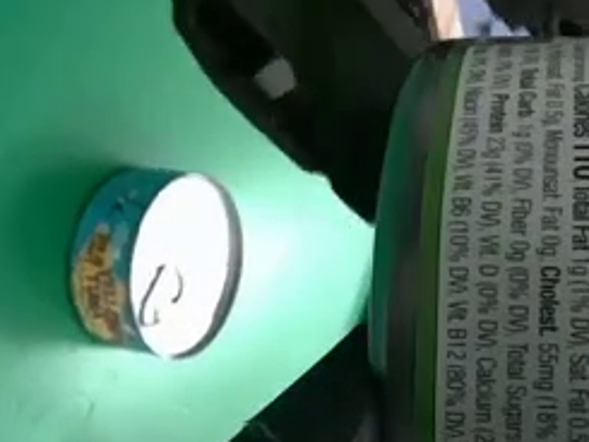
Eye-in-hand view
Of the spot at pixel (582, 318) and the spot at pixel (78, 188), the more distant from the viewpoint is the spot at pixel (78, 188).
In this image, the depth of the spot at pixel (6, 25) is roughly 31.1 cm.
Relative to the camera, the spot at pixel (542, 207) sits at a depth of 8.3 cm.
